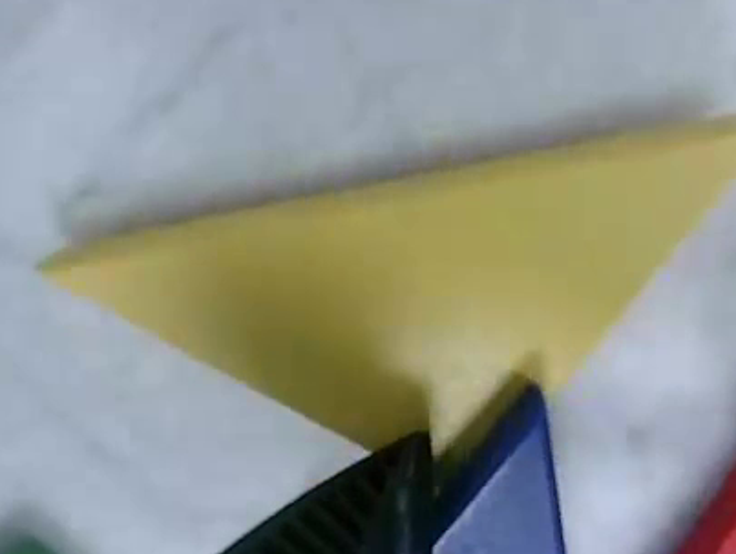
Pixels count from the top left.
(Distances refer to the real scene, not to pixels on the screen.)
1. Tell me how far it is between point <285, 295> and point <413, 320>. Answer in a sentence.
I get 17 mm.
2. How far off is point <285, 295> from whoever took this picture? Tell me briefly.
Maybe 107 mm.
3. How far from point <501, 19> is point <273, 209>? Tell me briefly.
Approximately 37 mm.
4. How far from the camera would you say point <229, 406> is? Answer in a sentence.
It's about 124 mm away.
5. How far from the camera would you say point <413, 320> is? Tell me briefly.
107 mm or so.
